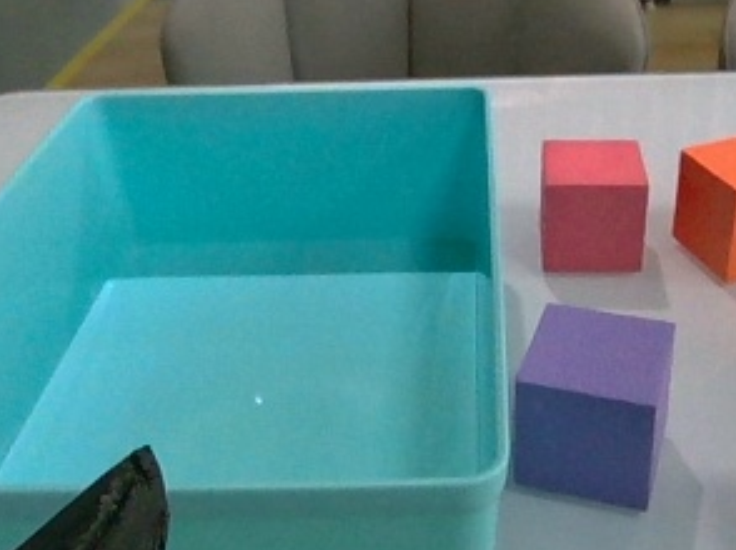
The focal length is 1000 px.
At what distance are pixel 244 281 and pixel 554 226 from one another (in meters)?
0.189

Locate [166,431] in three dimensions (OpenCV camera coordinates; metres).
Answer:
(-0.098, 0.076, 0.504)

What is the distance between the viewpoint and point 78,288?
58.0cm

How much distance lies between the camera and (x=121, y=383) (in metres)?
0.537

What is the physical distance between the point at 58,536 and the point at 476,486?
0.232m

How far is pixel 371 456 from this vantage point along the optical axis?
47.5 cm

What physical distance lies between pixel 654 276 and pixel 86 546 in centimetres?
53.6

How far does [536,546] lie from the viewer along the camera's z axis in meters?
0.419

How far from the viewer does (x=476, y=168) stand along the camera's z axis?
592 mm

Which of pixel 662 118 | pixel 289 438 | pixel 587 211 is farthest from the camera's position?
pixel 662 118

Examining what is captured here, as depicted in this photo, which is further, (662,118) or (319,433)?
(662,118)

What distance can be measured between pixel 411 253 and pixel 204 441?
18.7 centimetres

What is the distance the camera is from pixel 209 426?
0.503 metres

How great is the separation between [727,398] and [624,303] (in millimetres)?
94

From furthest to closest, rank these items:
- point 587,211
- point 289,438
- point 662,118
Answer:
point 662,118 → point 587,211 → point 289,438

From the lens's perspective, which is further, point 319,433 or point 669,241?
point 669,241

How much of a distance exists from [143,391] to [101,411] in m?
0.023

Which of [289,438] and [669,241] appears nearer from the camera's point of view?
[289,438]

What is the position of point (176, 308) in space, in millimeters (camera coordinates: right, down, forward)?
(-109, 19, 592)

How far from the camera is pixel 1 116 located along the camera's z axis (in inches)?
34.12

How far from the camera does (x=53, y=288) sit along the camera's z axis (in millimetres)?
549

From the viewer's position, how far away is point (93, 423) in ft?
1.679

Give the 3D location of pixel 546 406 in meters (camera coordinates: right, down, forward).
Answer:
(0.075, 0.054, 0.413)
